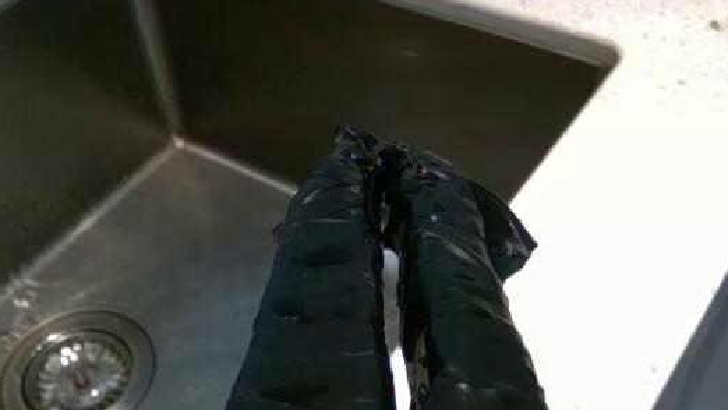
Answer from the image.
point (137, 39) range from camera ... 75.3 centimetres
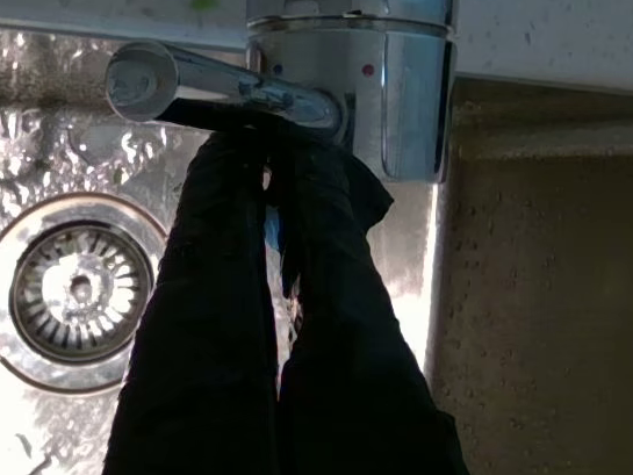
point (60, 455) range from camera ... 43.2 centimetres
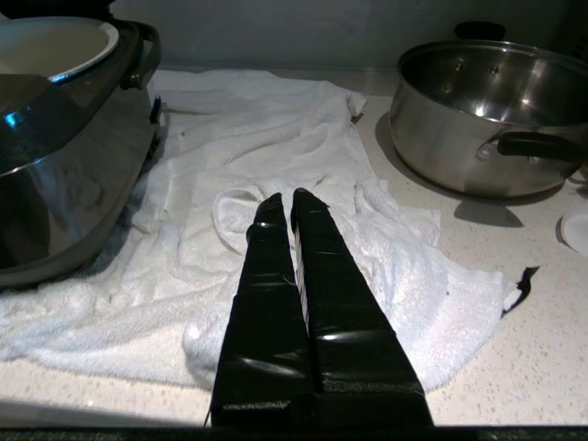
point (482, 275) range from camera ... 37.7 centimetres
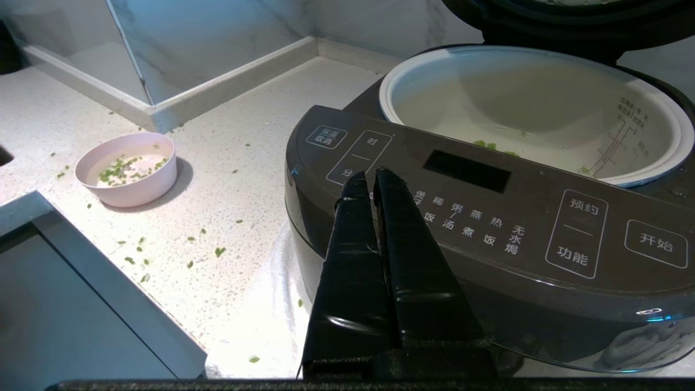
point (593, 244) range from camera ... 14.0 centimetres
